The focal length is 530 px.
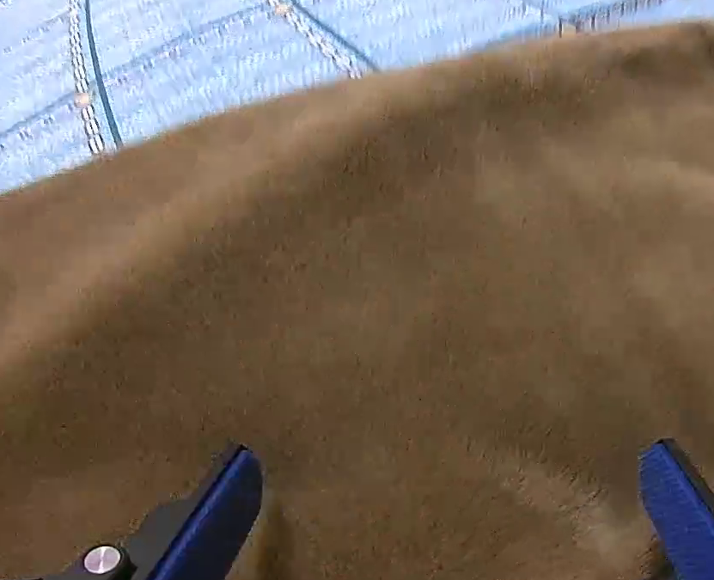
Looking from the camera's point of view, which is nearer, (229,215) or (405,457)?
(405,457)

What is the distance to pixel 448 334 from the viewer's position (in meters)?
0.14

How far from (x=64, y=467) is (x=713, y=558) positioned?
0.498ft

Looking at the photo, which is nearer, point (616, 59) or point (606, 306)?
point (606, 306)

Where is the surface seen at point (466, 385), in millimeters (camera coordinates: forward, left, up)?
(138, -29, -26)

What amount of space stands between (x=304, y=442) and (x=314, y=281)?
0.147ft

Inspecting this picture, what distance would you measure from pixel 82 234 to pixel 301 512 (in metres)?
0.11

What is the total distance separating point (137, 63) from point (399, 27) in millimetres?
153

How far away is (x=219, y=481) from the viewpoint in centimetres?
9.9

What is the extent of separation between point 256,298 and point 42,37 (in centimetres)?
31.3

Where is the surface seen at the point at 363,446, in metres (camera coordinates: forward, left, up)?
(0.131, -0.001, -0.039)

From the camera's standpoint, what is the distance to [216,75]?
25.8cm

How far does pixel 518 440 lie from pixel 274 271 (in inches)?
3.22

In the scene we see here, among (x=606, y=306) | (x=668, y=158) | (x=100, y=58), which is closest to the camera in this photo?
(x=606, y=306)

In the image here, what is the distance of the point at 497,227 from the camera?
0.16 m

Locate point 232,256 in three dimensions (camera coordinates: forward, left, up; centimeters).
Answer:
(15.0, 3.6, 1.0)

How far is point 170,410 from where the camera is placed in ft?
0.43

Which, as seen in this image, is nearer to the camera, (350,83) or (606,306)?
(606,306)

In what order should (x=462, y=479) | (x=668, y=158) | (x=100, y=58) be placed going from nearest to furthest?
(x=462, y=479)
(x=668, y=158)
(x=100, y=58)

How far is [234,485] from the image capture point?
0.333 ft

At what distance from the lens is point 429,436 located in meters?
0.13

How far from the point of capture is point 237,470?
0.10 m

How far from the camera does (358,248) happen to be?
15.4cm
